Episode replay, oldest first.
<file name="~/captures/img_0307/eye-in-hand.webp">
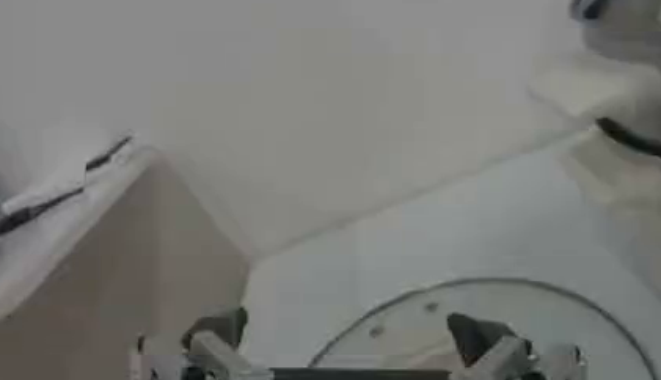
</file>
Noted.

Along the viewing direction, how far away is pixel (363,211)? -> It's 72 cm away.
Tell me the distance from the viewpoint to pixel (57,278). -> The camera is 75 cm from pixel (57,278).
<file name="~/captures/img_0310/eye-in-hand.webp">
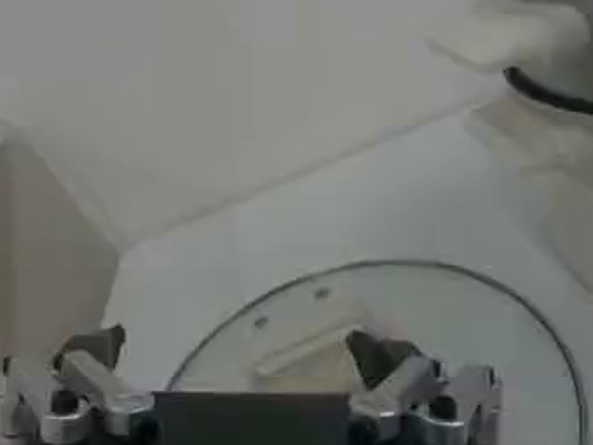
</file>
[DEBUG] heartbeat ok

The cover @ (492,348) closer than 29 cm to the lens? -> no
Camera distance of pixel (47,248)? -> Depth: 71 cm.
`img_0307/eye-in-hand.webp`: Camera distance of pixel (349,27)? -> Close to 62 cm.
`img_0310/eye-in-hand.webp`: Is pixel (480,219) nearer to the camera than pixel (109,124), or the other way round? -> Pixel (480,219) is the nearer one.
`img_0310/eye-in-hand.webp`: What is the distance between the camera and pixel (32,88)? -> 62 cm.
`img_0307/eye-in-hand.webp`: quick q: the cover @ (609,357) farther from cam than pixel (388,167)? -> no
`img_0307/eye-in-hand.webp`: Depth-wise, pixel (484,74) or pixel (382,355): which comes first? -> Pixel (382,355) is closest.
